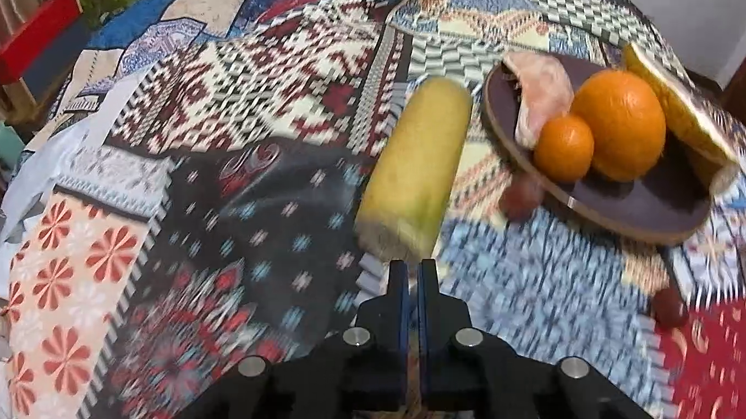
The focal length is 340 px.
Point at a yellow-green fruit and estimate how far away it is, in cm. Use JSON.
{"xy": [403, 205], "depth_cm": 13.3}
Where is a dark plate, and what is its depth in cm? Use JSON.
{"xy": [660, 208], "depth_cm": 18.4}
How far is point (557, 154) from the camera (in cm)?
16.3
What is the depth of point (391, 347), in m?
0.074
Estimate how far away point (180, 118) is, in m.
0.189
